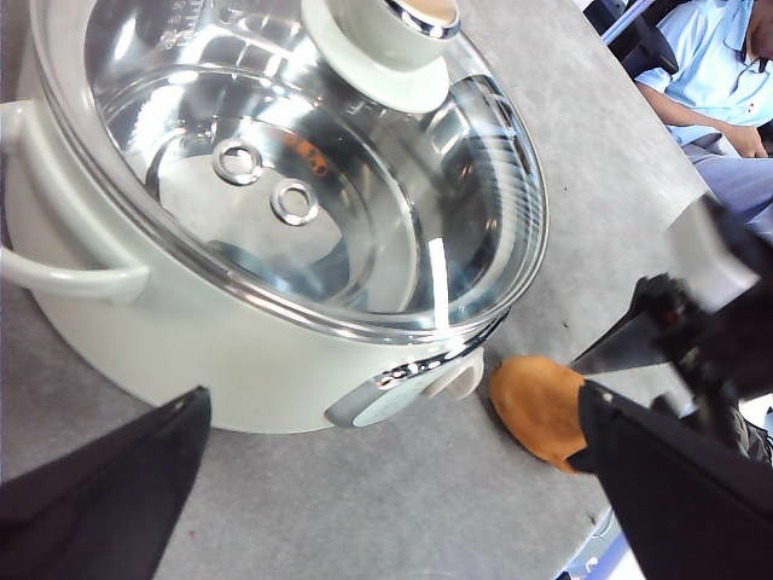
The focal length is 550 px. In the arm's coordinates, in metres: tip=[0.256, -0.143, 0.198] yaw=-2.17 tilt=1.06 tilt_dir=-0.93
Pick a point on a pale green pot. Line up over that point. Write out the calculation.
Pale green pot: at (182, 351)
Where the gripper would land: (197, 558)
Gap right in the image ≈ -0.039 m
Gap up in the image ≈ 0.055 m
Image right, in the arm's axes = (cos(yaw), sin(yaw)) = (cos(-2.17), sin(-2.17)) = (-0.564, -0.826)
Image up, in the arm's axes = (-sin(yaw), cos(yaw)) = (0.826, -0.564)
Move = gap right × image right + gap up × image up = -0.039 × (-0.564, -0.826) + 0.055 × (0.826, -0.564) = (0.067, 0.001) m
Goal = tip + move = (0.256, -0.143) + (0.067, 0.001) = (0.323, -0.142) m
Distance to move = √(0.067² + 0.001²) = 0.067 m
Lined up to begin with (within 0.02 m)? 0.067 ≥ 0.02, so no
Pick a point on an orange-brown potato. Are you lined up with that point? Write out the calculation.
Orange-brown potato: at (536, 410)
Where the gripper would land: (197, 558)
Gap right in the image ≈ 0.193 m
Gap up in the image ≈ 0.099 m
Image right, in the arm's axes = (cos(yaw), sin(yaw)) = (cos(-2.17), sin(-2.17)) = (-0.564, -0.826)
Image up, in the arm's axes = (-sin(yaw), cos(yaw)) = (0.826, -0.564)
Move = gap right × image right + gap up × image up = 0.193 × (-0.564, -0.826) + 0.099 × (0.826, -0.564) = (-0.027, -0.215) m
Goal = tip + move = (0.256, -0.143) + (-0.027, -0.215) = (0.229, -0.358) m
Distance to move = √((-0.027)² + (-0.215)²) = 0.217 m
Lined up (within 0.02 m)? 0.217 ≥ 0.02, so no
